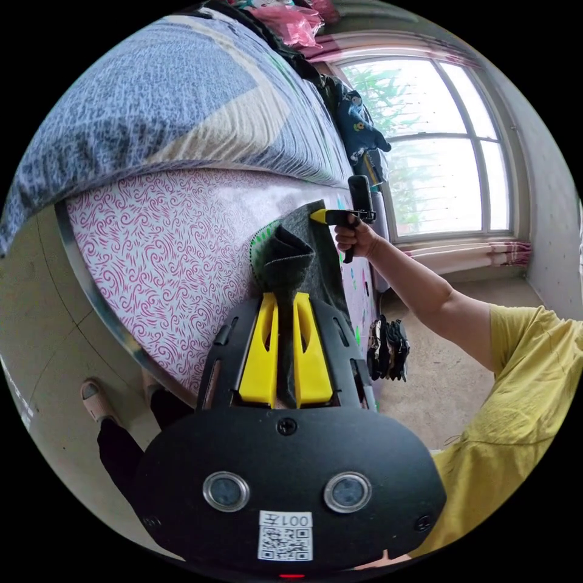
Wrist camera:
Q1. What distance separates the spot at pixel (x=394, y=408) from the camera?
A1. Close to 103.8 cm.

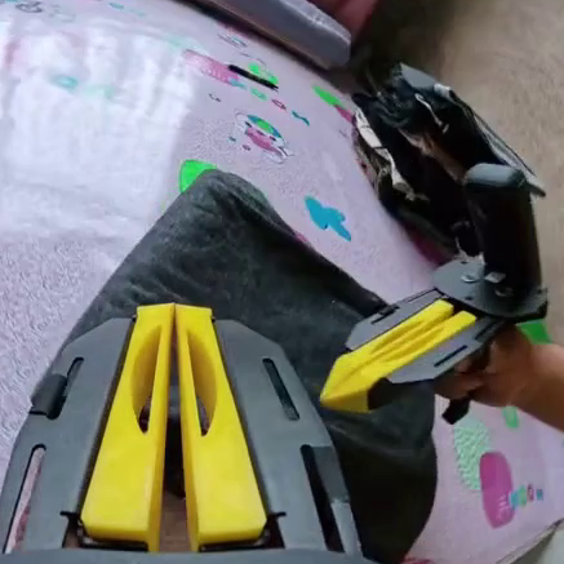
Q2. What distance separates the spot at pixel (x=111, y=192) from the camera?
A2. Close to 34.3 cm.

